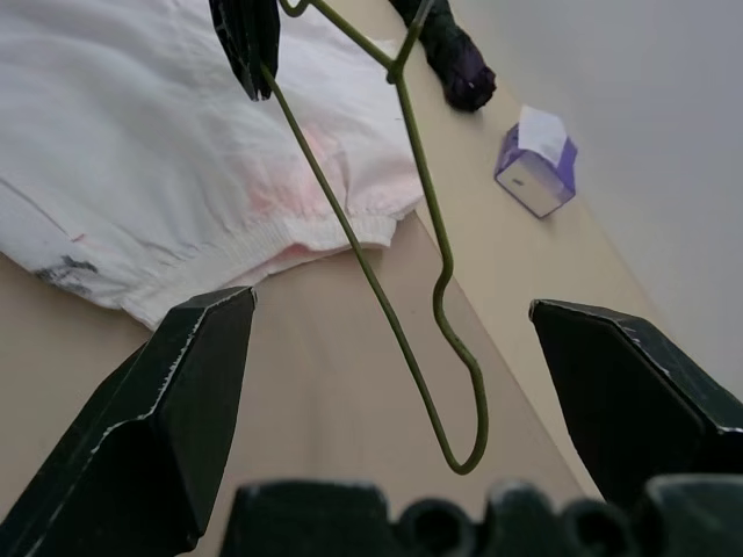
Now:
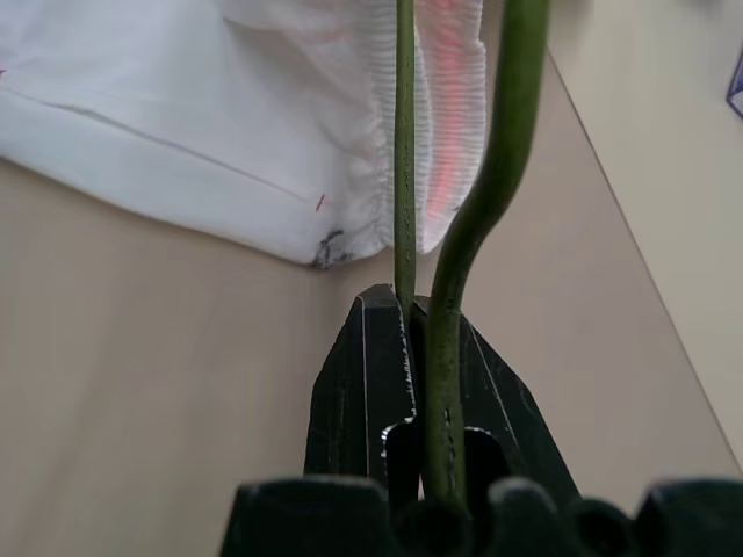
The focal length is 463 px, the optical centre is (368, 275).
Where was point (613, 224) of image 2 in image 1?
[433, 247]
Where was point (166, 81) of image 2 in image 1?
[120, 144]
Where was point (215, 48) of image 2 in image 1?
[153, 126]
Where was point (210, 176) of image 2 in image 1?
[154, 200]
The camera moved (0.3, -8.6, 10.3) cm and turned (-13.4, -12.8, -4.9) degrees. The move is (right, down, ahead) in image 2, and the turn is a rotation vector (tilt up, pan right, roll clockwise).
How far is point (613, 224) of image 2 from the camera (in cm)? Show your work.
Match in image 1: (433, 247)
Lens distortion: small
With the camera's turn undone = (433, 247) rotated by (13.4, 12.8, 4.9) degrees = (557, 140)
Parallax in y = 140 - 224 = -84 px
Pixels from centre = 140 - 275 = -135 px
Depth = (focal length * move down - pixels from centre * move ahead) / parallax = (463 * (-8.6) - (-135) * 10.3) / (-84) = (-3981.8 - (-1390.5)) / (-84) = -2591.3 / (-84) = 30.8 cm
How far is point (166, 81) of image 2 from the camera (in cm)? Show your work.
Match in image 1: (120, 144)
Lens distortion: small
With the camera's turn undone = (120, 144) rotated by (13.4, 12.8, 4.9) degrees = (240, 17)
Parallax in x = 240 - 166 = 74 px
Pixels from centre = 240 - 368 = -128 px
Depth = (focal length * move right - pixels from centre * move ahead) / parallax = (463 * 0.3 - (-128) * 10.3) / 74 = (138.9 - (-1318.4)) / 74 = 1457.3 / 74 = 19.7 cm
